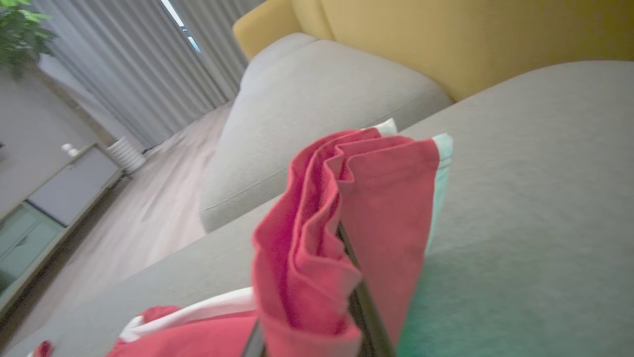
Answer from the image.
### Estimate depth: pixel (56, 223). Report lengths in m. No need to be exact. Answer in a sentence.
Its depth is about 1.72m.

### Find the distance between pixel (472, 266) and the camera. Report lengths in m. No need to be exact. Tell me briefly.
Roughly 0.15m from the viewpoint.

### What's the 3D distance pixel (56, 223) to pixel (96, 181) in m? No need to be exact. Answer in a sentence.
My estimate is 0.55m.

### Checking: how far is pixel (96, 181) from my camera right now in m? No need to be exact. Answer in a sentence.
It's roughly 2.16m from the lens.

